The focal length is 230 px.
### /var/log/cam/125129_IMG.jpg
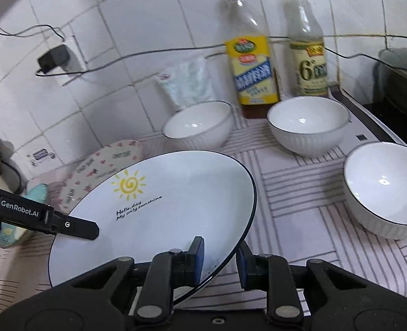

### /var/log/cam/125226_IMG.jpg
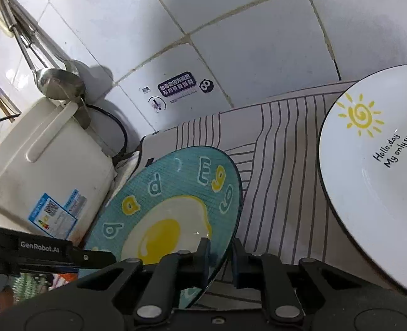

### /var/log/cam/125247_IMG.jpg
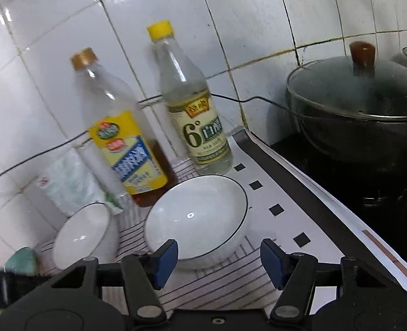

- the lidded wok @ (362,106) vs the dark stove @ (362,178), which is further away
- the dark stove
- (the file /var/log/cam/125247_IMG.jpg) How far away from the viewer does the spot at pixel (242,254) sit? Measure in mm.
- 243 mm
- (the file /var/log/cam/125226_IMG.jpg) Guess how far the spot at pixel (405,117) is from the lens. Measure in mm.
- 133 mm
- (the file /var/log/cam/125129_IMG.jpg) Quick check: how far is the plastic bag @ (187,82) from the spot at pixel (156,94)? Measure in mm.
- 92 mm
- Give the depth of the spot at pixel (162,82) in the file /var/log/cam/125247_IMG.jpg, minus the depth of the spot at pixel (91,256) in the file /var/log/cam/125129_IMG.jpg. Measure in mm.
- 129 mm
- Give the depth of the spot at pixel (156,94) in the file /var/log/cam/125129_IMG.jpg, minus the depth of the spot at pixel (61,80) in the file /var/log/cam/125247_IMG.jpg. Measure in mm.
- 185 mm
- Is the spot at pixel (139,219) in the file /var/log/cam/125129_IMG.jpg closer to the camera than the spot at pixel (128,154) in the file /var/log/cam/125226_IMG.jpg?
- yes
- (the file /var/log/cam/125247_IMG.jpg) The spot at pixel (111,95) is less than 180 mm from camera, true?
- no
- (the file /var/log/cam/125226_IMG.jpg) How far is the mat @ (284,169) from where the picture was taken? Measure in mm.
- 204 mm
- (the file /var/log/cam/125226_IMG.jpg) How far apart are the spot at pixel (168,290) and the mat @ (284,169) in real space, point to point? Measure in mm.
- 167 mm
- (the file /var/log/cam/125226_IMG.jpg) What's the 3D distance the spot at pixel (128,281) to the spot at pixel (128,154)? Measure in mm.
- 373 mm
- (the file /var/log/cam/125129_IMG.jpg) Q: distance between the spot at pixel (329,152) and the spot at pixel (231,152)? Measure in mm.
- 154 mm
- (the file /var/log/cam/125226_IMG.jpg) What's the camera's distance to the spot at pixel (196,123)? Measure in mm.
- 343 mm
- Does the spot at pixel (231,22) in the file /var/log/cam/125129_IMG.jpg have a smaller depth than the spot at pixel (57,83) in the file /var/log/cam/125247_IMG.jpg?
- no
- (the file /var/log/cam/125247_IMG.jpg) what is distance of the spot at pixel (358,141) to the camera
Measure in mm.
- 234 mm
